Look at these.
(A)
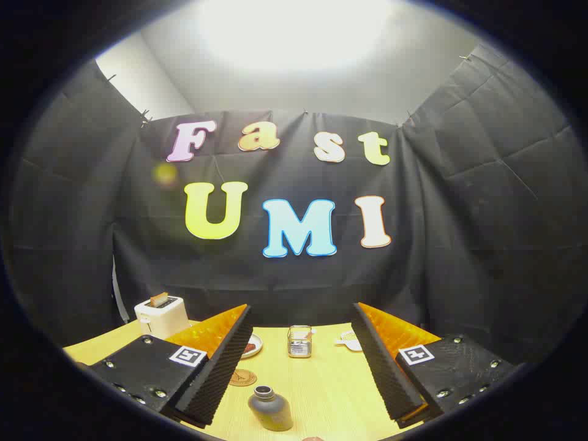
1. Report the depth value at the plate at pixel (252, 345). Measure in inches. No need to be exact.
20 inches from the camera.
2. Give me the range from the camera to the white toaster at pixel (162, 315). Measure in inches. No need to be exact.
It's 18 inches away.
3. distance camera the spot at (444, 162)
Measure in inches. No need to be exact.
28 inches.
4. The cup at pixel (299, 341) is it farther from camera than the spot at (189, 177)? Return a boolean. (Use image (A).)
false
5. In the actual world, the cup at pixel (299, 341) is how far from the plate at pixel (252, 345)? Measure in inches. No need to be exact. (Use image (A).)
Best guess: 6 inches.
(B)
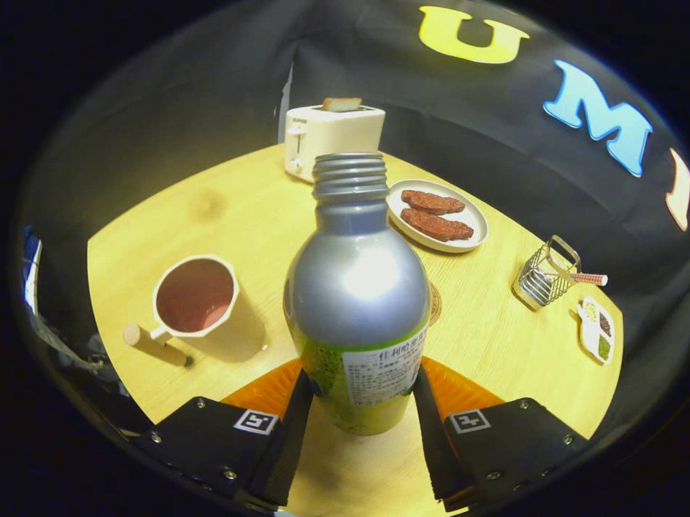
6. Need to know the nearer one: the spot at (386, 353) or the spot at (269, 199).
The spot at (386, 353), I think.
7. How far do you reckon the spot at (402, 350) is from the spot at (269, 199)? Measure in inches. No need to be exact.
It's about 16 inches.
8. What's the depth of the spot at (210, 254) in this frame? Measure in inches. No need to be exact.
Around 12 inches.
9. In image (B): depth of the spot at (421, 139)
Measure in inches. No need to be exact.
Roughly 23 inches.
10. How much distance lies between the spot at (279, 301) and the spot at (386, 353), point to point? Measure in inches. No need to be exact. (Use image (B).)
About 8 inches apart.
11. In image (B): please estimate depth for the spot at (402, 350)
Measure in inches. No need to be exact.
3 inches or so.
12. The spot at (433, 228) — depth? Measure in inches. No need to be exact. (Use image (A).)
Roughly 30 inches from the viewpoint.
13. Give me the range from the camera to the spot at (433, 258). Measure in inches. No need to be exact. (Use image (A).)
It's roughly 29 inches from the lens.
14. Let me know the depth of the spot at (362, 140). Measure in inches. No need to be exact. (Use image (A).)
That's 41 inches.
